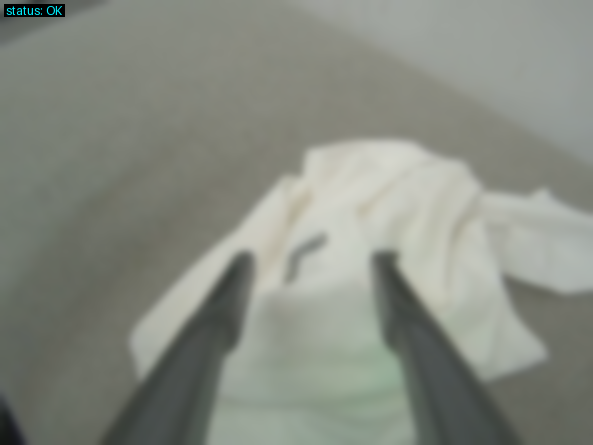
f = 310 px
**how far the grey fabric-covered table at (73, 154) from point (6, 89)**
The 3D distance between the grey fabric-covered table at (73, 154) and point (6, 89) comes to 13.8 centimeters.

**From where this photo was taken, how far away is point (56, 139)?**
The estimated depth of point (56, 139) from the camera is 26.3 centimeters.

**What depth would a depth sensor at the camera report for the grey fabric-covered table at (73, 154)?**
The camera is separated from the grey fabric-covered table at (73, 154) by 25.4 centimeters.

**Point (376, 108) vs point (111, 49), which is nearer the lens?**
Of point (376, 108) and point (111, 49), the lower depth value goes to point (376, 108).

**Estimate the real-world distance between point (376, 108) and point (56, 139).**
Measured point to point, point (376, 108) and point (56, 139) are 28.3 centimeters apart.

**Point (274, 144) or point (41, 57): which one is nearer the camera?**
Between point (274, 144) and point (41, 57), the one that comes first in depth is point (274, 144).

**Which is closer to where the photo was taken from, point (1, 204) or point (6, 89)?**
In the depth comparison of point (1, 204) and point (6, 89), the closer one is point (1, 204).

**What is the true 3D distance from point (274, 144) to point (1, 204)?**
The real-world distance between point (274, 144) and point (1, 204) is approximately 21.4 centimeters.

